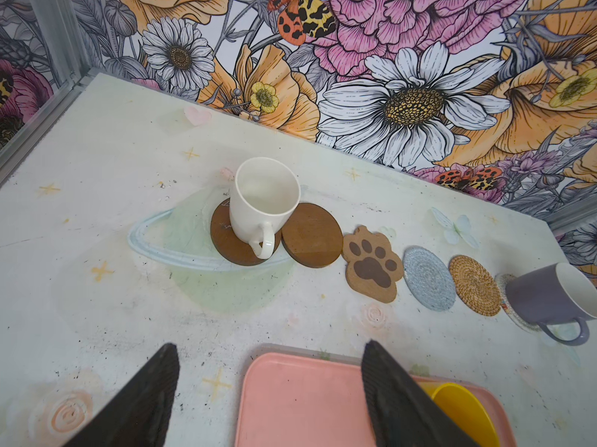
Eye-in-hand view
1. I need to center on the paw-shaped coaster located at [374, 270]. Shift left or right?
right
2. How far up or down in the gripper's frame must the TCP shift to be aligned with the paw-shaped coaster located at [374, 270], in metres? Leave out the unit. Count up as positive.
-0.177
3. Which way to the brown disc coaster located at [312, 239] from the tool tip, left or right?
right
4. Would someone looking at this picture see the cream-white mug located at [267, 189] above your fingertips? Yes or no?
Yes
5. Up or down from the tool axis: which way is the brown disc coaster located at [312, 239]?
down
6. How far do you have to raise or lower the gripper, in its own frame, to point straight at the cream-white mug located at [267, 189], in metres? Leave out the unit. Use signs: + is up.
-0.040
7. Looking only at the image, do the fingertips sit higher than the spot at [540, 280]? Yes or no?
No
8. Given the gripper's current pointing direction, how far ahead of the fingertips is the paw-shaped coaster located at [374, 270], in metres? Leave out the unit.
0.272
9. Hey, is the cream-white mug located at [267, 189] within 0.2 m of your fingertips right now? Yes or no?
No
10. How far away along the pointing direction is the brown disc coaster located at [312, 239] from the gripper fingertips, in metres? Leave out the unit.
0.286
